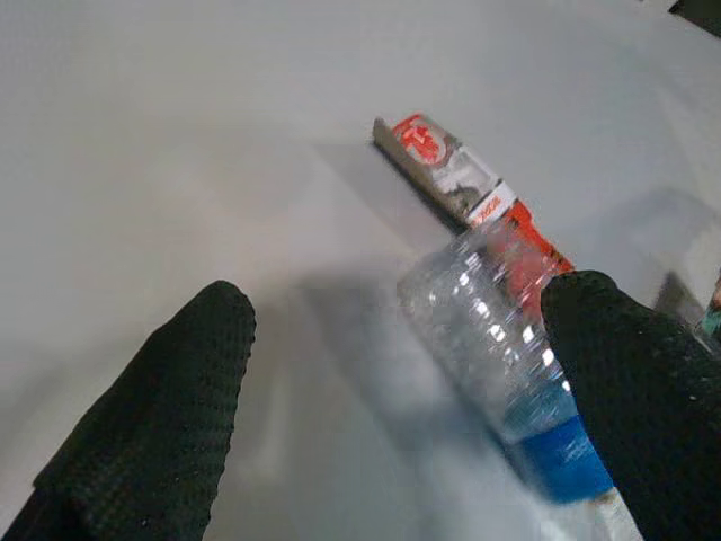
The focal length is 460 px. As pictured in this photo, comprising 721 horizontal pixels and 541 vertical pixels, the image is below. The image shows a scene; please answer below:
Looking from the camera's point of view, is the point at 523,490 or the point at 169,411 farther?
the point at 523,490

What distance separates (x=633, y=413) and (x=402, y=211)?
15.5 cm

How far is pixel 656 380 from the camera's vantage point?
2.54 inches

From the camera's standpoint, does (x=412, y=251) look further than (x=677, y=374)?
Yes

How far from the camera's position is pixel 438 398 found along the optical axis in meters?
0.173

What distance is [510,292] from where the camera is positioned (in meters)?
0.169

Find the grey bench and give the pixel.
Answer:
[169,147]

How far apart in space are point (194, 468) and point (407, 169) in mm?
180

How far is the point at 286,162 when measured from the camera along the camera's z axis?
202 millimetres

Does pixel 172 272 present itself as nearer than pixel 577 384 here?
No

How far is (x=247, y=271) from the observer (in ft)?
0.547

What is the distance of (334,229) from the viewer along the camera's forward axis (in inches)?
7.62

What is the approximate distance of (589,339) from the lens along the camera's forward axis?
3.24 inches

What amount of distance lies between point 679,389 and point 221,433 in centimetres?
7.0

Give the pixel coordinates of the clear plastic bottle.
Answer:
(507,362)

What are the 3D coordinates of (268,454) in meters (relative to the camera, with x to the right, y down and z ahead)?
(-0.028, 0.056, 0.137)

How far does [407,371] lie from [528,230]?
0.310 ft

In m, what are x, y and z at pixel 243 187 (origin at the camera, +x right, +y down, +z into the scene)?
(-0.048, -0.032, 0.185)

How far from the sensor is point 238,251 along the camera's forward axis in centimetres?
16.9
